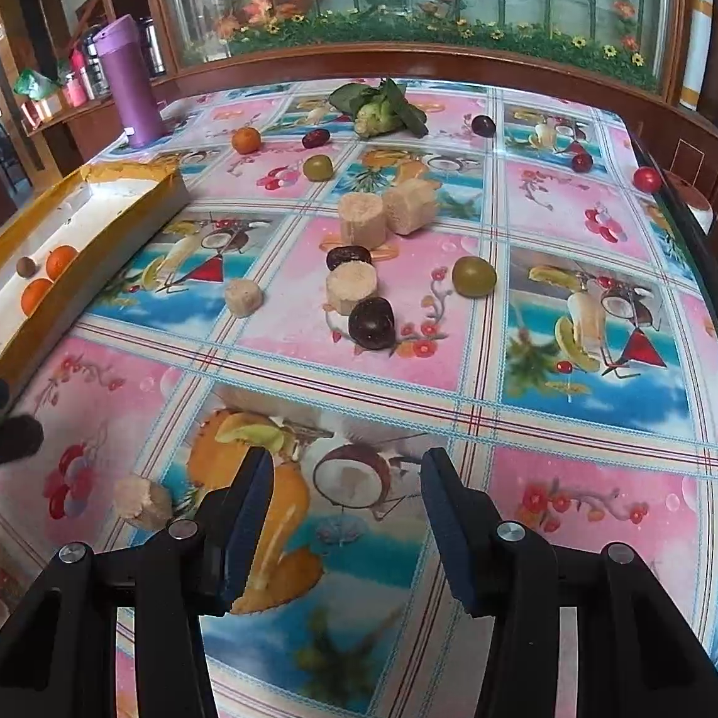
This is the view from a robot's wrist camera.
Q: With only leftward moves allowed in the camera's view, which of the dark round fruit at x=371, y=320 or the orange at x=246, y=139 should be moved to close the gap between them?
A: the dark round fruit
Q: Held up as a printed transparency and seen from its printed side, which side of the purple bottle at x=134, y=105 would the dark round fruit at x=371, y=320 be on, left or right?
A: right
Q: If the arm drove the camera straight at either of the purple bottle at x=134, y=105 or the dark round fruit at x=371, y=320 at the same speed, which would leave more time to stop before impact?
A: the purple bottle
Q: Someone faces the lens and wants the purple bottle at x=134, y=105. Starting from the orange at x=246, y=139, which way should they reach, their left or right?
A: right
